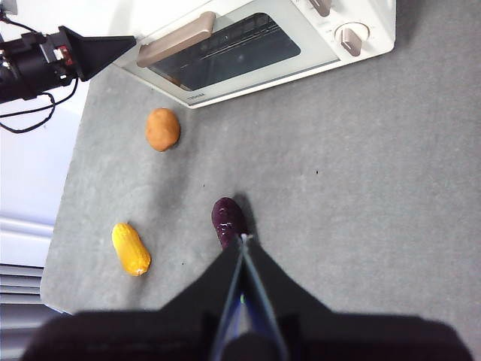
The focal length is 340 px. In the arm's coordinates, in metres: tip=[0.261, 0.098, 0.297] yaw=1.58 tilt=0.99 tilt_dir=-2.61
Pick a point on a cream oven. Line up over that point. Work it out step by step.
Cream oven: pixel (247, 53)
Spot straight below the gripper: (419, 304)
Error right in the picture: about -0.122 m
Error up in the picture: about 0.305 m
Picture right, in the arm's axes = (cos(yaw), sin(yaw)) = (cos(1.58), sin(1.58)) = (-0.009, 1.000)
Picture up, in the arm's axes = (-sin(yaw), cos(yaw)) = (-1.000, -0.009)
Move = error right * picture right + error up * picture up = -0.122 * (-0.009, 1.000) + 0.305 * (-1.000, -0.009) = (-0.304, -0.125) m
New position = tip + move = (0.261, 0.098) + (-0.304, -0.125) = (-0.043, -0.027) m
Distance to move = sqrt((-0.304)^2 + (-0.125)^2) = 0.329 m
Lined up already (within 0.02 m)? 0.329 >= 0.02, so no
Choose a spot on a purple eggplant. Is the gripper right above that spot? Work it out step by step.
Purple eggplant: pixel (228, 219)
Spot straight below the gripper: (419, 304)
Error right in the picture: about -0.222 m
Error up in the picture: about 0.120 m
Picture right, in the arm's axes = (cos(yaw), sin(yaw)) = (cos(1.58), sin(1.58)) = (-0.009, 1.000)
Picture up, in the arm's axes = (-sin(yaw), cos(yaw)) = (-1.000, -0.009)
Move = error right * picture right + error up * picture up = -0.222 * (-0.009, 1.000) + 0.120 * (-1.000, -0.009) = (-0.118, -0.223) m
New position = tip + move = (0.261, 0.098) + (-0.118, -0.223) = (0.143, -0.125) m
Distance to move = sqrt((-0.118)^2 + (-0.223)^2) = 0.252 m
Lined up (within 0.02 m)? 0.252 >= 0.02, so no
